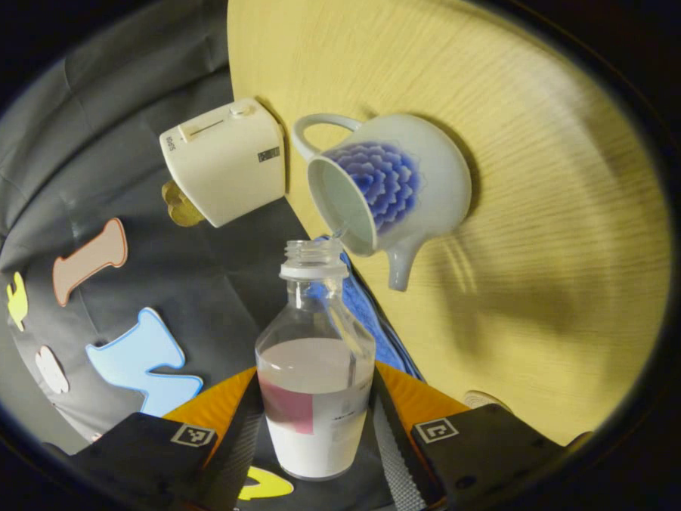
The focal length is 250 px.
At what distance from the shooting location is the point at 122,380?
0.335 meters

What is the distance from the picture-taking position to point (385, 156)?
0.101m

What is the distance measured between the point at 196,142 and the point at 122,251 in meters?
0.408

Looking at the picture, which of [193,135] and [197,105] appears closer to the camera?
[193,135]

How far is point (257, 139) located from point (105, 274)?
1.746 feet

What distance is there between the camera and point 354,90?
148mm

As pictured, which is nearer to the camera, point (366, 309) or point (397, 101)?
point (397, 101)

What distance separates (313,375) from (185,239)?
0.508 meters

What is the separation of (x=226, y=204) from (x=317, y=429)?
400mm

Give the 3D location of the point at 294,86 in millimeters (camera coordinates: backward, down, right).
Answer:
(-206, -218, -43)

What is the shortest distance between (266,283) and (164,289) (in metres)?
0.239

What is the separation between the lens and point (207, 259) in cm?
46.7

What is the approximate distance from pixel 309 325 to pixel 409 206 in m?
0.077

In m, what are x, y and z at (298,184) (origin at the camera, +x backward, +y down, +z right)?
(-0.411, -0.145, -0.073)

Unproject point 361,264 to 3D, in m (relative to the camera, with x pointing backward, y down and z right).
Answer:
(-0.368, 0.016, 0.033)

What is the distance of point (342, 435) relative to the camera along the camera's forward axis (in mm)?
100

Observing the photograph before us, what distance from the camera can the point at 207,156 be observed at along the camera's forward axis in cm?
25.3

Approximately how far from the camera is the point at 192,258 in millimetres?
458

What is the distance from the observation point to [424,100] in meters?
0.110

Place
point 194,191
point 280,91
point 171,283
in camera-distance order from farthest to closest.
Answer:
point 171,283
point 194,191
point 280,91

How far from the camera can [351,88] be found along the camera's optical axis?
14.8 cm

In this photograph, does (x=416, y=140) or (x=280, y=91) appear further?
(x=280, y=91)

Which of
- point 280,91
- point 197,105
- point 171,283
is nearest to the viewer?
point 280,91
